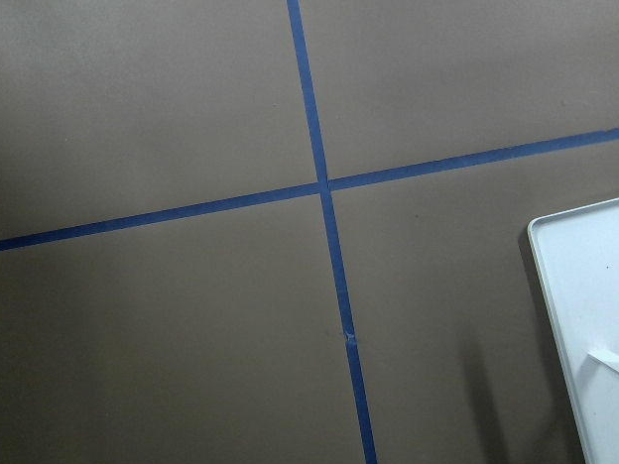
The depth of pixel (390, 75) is 39.5 cm.
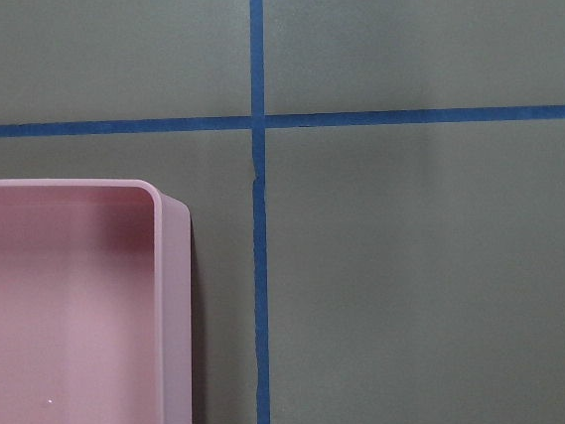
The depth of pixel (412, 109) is 35.3 cm.
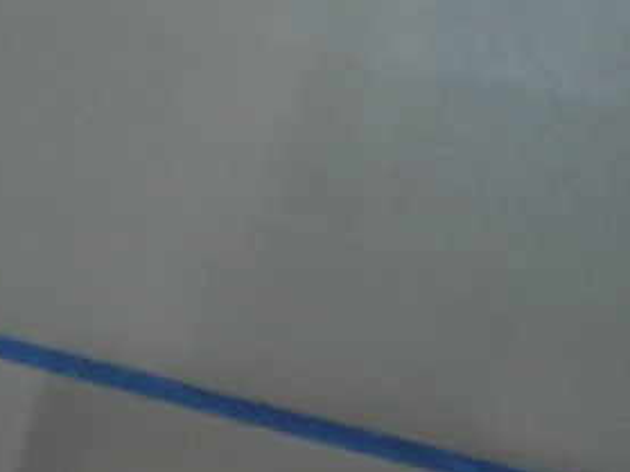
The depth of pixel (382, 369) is 44.5 cm.
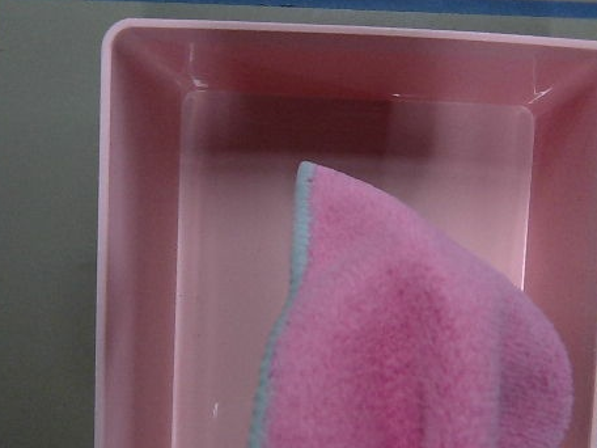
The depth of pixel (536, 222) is 36.7 cm.
